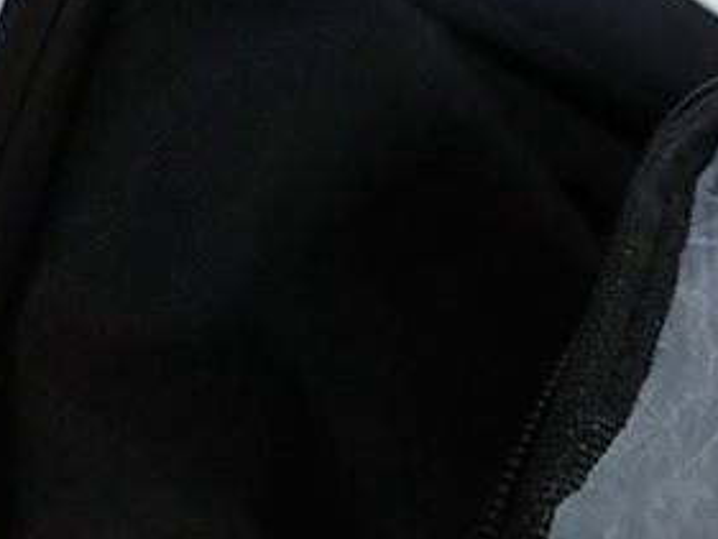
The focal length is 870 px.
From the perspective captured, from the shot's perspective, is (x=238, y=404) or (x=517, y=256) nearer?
(x=238, y=404)

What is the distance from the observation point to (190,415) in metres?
0.18

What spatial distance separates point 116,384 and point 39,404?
1.7 cm

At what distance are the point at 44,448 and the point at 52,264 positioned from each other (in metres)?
0.04

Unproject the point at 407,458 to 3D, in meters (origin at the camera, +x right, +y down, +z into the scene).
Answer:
(0.010, 0.043, 0.194)

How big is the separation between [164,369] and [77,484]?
0.101ft

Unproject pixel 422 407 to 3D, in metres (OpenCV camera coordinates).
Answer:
(0.014, 0.032, 0.197)

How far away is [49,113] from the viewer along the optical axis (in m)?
0.18

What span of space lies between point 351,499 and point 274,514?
0.02m

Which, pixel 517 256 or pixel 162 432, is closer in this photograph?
pixel 162 432

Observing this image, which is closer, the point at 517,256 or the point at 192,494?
the point at 192,494

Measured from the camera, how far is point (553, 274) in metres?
0.21

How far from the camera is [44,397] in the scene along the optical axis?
0.17 metres

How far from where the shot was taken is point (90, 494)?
0.17m

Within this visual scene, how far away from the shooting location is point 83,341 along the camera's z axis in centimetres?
17.9

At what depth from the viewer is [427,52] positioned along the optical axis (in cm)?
21.0

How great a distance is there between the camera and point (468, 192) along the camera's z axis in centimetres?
21.0
